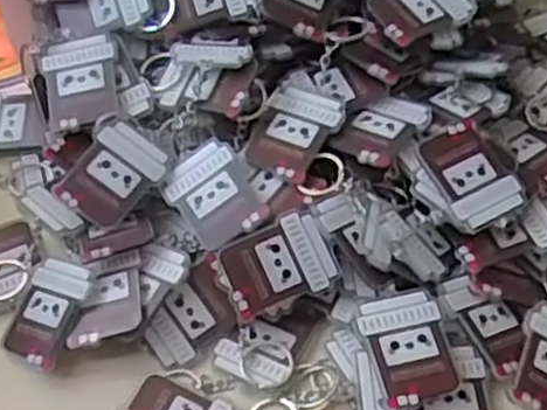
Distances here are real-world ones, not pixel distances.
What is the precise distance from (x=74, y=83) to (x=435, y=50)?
196 millimetres

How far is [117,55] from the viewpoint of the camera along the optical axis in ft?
1.482

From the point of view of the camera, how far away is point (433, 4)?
0.468m

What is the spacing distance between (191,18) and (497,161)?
0.181m

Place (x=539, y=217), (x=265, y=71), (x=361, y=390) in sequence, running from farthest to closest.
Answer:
(x=265, y=71), (x=539, y=217), (x=361, y=390)

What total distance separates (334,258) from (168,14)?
16.7 cm

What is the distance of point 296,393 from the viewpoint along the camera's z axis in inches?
15.05

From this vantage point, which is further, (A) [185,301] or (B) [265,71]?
(B) [265,71]

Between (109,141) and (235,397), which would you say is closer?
(235,397)

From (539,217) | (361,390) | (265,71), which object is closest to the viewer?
(361,390)

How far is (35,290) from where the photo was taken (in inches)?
16.29

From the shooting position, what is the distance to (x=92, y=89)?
0.443 metres

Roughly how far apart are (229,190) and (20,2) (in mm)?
173

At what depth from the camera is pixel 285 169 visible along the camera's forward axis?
1.379ft

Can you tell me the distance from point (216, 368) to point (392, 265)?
3.77 inches

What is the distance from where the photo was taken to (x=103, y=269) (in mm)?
404

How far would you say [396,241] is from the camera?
1.295 ft

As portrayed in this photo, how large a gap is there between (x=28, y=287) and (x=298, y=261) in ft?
0.450

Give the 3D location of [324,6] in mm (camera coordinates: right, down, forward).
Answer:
(28, -109, 463)

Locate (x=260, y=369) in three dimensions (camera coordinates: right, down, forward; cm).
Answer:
(-0.6, 7.7, 38.7)

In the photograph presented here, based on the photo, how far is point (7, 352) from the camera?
1.326 feet

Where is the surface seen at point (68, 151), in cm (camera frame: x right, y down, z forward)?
(-10.7, -2.8, 43.3)
